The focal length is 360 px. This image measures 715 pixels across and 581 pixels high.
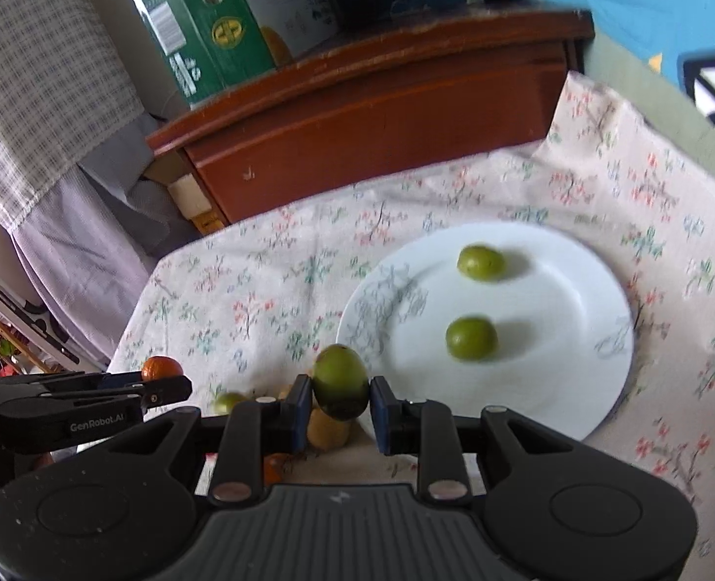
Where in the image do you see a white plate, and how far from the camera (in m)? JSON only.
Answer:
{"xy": [565, 400], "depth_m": 0.182}

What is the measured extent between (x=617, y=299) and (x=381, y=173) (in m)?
0.279

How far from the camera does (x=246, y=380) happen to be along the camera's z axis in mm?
283

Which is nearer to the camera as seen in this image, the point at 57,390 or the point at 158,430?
the point at 158,430

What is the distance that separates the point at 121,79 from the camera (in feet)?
1.682

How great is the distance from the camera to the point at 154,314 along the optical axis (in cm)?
39.7

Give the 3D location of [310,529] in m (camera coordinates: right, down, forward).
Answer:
(-0.007, 0.036, 0.047)

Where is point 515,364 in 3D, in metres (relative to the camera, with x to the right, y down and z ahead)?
(0.101, 0.046, 0.215)

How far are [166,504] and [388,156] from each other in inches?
15.16

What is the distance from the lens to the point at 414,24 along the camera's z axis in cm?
29.4

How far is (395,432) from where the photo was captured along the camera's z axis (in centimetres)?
9.5

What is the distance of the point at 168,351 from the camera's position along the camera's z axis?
1.123 feet

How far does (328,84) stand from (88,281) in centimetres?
55.7

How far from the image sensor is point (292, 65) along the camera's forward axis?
29.3cm

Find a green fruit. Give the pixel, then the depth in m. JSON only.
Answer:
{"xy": [340, 381], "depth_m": 0.140}

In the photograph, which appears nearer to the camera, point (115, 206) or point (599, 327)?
point (599, 327)

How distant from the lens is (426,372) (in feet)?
0.764

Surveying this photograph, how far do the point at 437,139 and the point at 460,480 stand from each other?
1.199ft

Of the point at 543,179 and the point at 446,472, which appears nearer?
the point at 446,472
